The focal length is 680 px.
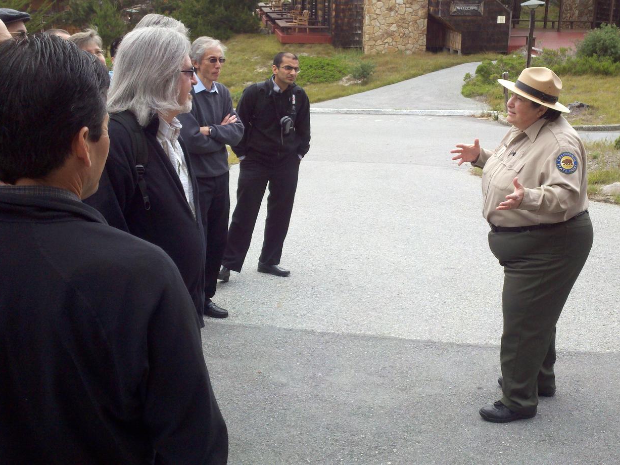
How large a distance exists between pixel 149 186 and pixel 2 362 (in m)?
1.61

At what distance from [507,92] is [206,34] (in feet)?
59.2

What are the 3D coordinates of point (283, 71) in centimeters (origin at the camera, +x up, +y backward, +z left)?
(135, -573, 22)

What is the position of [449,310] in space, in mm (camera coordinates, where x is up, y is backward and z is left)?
(-607, -5326, -1088)

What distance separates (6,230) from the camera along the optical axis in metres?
1.39

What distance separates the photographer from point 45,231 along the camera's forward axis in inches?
54.3

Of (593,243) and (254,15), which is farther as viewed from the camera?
(254,15)

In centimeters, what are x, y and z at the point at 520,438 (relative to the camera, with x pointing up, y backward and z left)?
(-109, -362, -111)

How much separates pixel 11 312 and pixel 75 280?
16cm

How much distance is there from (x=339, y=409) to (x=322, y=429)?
0.74 ft

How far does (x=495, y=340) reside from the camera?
4.78 m

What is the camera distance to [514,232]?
362 centimetres

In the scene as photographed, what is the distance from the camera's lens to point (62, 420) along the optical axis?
1460mm

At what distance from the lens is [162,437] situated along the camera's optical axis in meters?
1.50

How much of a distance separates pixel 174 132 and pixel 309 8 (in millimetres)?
32087

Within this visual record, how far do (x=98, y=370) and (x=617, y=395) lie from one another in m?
3.53

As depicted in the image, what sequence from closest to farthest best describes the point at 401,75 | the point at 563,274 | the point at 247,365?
the point at 563,274 → the point at 247,365 → the point at 401,75

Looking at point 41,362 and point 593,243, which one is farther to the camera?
point 593,243

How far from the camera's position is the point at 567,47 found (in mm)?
26278

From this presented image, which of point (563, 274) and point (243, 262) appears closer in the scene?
point (563, 274)

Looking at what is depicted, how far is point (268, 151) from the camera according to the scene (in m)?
5.80

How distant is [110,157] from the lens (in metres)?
2.86

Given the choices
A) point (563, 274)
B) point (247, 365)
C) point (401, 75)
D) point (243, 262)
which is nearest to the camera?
point (563, 274)
